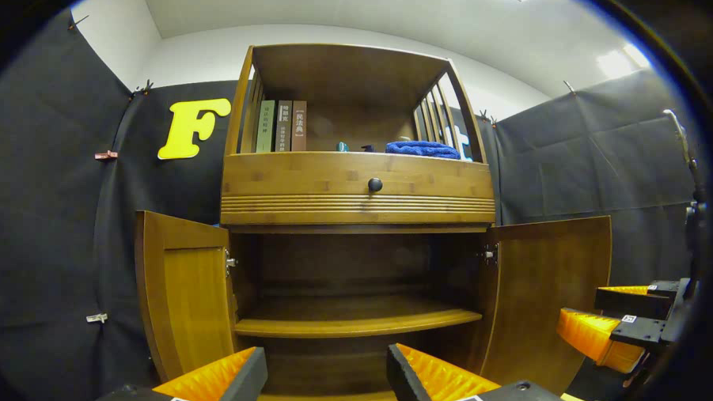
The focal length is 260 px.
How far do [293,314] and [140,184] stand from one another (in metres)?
0.805

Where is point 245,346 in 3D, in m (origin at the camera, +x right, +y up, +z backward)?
(-0.239, -0.362, -0.432)

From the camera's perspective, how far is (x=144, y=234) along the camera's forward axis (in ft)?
0.447

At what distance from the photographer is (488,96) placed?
1.457 m

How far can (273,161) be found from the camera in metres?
0.454

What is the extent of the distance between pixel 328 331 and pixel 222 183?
1.219 feet

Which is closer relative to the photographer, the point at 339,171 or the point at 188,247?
the point at 188,247

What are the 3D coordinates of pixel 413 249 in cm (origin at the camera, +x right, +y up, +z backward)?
(18.9, -17.7, -79.8)

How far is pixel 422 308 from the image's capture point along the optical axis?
53.1cm

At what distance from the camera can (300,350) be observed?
0.687 meters

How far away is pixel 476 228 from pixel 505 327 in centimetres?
23.5

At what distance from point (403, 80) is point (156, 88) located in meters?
1.137

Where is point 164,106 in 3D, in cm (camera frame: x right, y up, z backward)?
(-83.2, 52.6, -82.5)

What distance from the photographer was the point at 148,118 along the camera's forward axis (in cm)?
77.9

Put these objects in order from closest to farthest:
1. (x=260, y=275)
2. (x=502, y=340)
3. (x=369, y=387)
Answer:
(x=502, y=340)
(x=369, y=387)
(x=260, y=275)

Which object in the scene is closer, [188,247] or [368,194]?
[188,247]

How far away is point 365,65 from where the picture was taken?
2.294 ft

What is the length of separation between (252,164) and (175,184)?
0.569 metres

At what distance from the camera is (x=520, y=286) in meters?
0.364

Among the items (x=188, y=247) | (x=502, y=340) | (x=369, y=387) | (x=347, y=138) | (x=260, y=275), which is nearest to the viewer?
(x=188, y=247)

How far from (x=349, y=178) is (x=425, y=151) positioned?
230 millimetres

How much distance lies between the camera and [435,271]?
722mm

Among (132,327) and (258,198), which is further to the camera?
(132,327)
